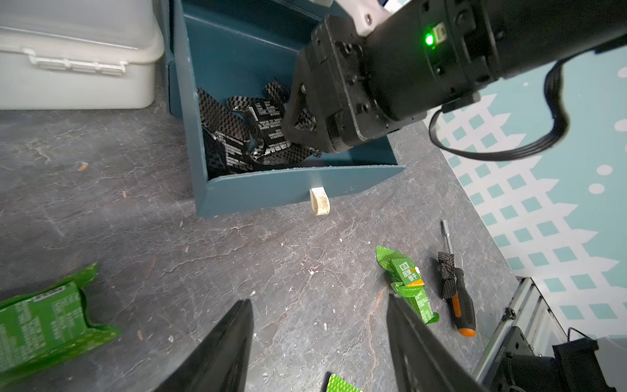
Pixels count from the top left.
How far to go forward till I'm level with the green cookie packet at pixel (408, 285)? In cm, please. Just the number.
14
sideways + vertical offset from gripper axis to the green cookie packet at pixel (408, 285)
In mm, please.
right 121, down 145
